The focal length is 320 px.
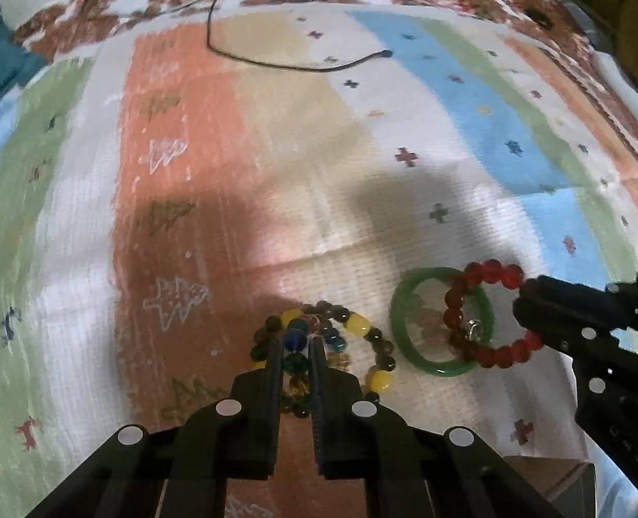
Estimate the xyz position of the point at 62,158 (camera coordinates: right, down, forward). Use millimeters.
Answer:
(-240, -100, 216)

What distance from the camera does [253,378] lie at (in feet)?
0.30

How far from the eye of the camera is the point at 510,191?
241 mm

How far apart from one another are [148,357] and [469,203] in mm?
250

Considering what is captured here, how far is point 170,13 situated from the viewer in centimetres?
35.6

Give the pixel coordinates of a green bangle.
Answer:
(411, 352)

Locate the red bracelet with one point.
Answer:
(488, 316)

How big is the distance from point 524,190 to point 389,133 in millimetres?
138

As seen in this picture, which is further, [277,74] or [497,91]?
[497,91]

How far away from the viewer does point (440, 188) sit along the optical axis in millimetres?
233

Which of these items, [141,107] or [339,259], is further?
[141,107]

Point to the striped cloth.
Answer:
(341, 174)

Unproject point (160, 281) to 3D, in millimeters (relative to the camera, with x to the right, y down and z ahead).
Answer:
(-99, 14, 179)

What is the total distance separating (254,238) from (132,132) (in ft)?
0.54

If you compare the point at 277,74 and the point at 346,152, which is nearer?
the point at 346,152

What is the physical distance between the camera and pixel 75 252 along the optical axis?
0.578ft

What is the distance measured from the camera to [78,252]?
0.18 metres

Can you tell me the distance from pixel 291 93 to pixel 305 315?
0.21 m

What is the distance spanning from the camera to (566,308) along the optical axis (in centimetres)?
11.1

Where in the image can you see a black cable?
(289, 67)

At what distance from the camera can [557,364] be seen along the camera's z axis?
0.593 feet

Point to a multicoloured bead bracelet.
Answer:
(295, 340)
